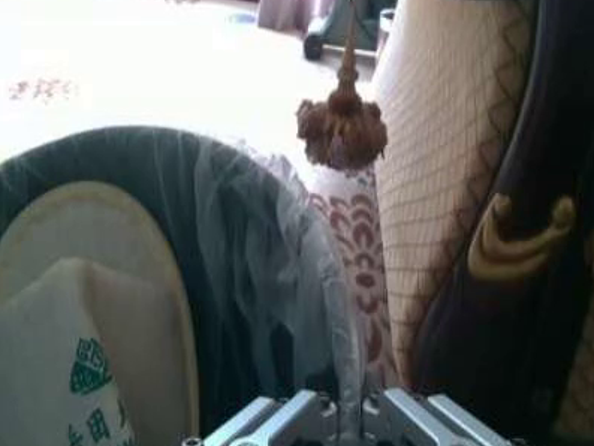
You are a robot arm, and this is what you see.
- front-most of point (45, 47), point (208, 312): point (208, 312)
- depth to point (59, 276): 0.21 m
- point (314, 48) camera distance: 2.08 m
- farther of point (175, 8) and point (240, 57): point (175, 8)
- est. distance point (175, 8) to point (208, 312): 2.55 m
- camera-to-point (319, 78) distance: 1.88 m
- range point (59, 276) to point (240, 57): 1.87 m
